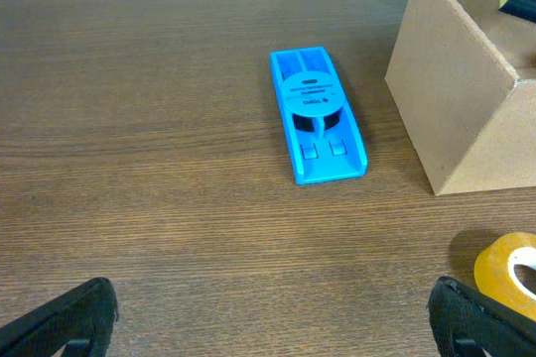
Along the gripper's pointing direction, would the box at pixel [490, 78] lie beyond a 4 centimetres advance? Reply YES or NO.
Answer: YES.
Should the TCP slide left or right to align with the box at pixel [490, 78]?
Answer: Right.
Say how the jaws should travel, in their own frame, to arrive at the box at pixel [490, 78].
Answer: 11.2 centimetres right; 4.6 centimetres up; 10.1 centimetres forward.
